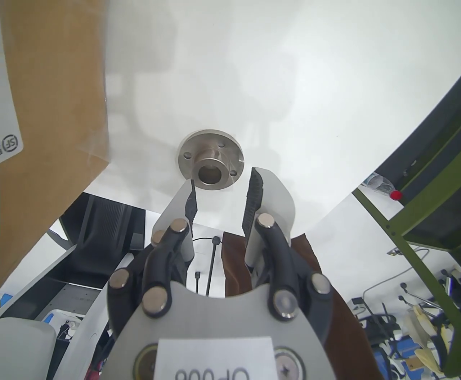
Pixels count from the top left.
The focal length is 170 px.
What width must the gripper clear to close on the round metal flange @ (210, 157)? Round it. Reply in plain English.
Edge to edge, the round metal flange @ (210, 157) spans 6cm.
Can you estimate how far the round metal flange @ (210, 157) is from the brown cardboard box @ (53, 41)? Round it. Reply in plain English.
From the brown cardboard box @ (53, 41) to the round metal flange @ (210, 157) it is 10cm.
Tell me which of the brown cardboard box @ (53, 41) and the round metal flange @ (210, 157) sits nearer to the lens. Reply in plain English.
Measured from the camera, the closer of the brown cardboard box @ (53, 41) and the round metal flange @ (210, 157) is the brown cardboard box.
